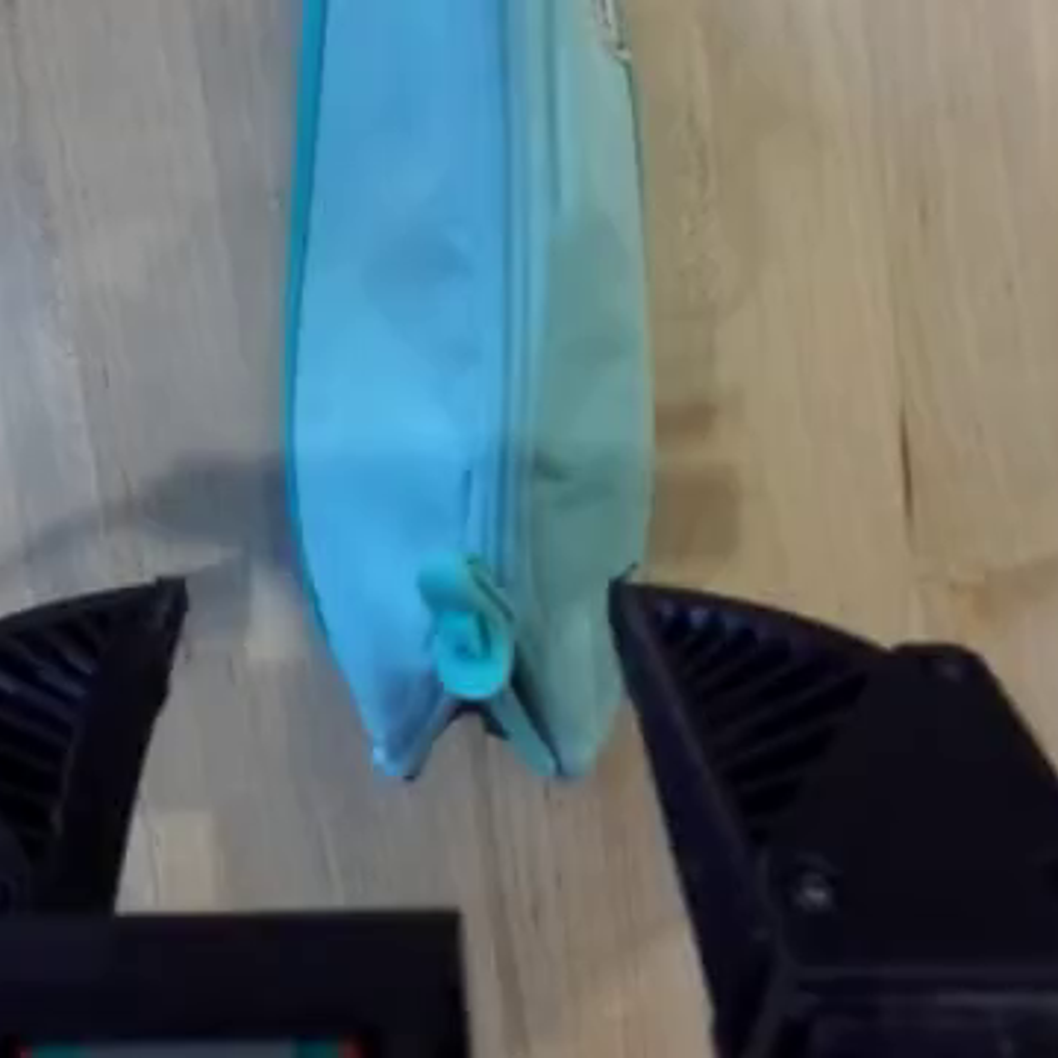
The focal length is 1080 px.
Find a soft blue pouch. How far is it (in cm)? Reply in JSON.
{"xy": [468, 292], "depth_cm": 20.9}
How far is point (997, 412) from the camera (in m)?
0.31
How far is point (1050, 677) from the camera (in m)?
0.31
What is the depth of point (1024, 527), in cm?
31.0
